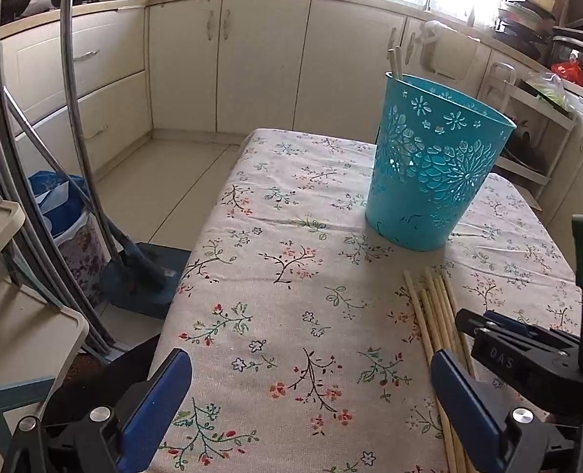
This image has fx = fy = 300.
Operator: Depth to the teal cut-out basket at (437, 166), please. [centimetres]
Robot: 22.8
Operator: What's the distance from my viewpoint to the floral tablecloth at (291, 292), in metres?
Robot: 0.236
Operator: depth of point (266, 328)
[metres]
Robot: 0.207
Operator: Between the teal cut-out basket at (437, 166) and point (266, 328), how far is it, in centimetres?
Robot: 19.1
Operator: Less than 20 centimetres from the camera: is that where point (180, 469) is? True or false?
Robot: True.
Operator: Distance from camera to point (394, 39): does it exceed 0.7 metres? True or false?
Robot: True.
